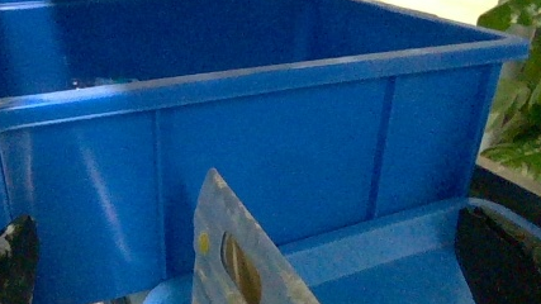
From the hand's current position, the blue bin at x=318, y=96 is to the right.
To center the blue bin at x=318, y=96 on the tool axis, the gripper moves 7.2 centimeters to the right and 10.9 centimeters down.
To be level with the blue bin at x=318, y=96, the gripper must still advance 25.0 centimeters.
